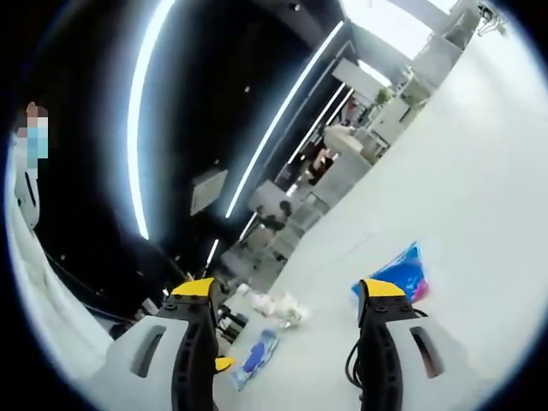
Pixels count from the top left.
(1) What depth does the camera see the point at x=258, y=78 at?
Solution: 262.3 cm
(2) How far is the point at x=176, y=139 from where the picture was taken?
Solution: 218.0 cm
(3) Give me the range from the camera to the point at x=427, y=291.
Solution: 16.0 cm
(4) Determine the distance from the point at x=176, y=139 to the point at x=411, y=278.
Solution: 281.8 cm
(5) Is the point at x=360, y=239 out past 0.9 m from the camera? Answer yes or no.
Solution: no
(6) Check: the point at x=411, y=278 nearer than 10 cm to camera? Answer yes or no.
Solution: no
